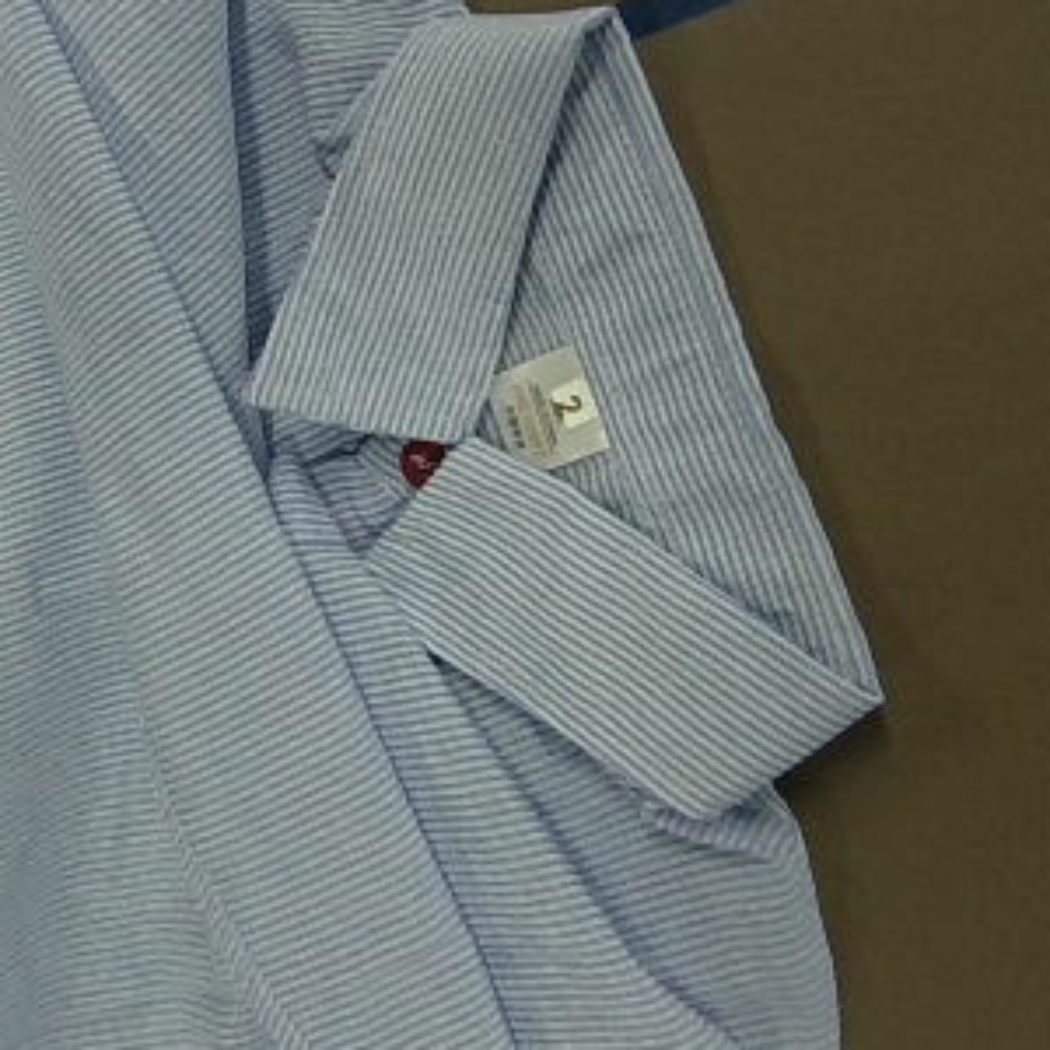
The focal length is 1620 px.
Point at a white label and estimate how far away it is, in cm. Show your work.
Position in the image: (544, 400)
Opposite edges: (529, 363), (566, 465)
Apparent span = √((566 - 529)² + (465 - 363)²) = 109 px
Real span ≈ 2.5 cm
Distance = focal length · real span / apparent span = 1620 · 2.5 / 109 = 37.2 cm
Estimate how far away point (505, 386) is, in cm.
38.0
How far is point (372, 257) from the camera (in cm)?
38.6
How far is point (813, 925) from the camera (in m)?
0.352
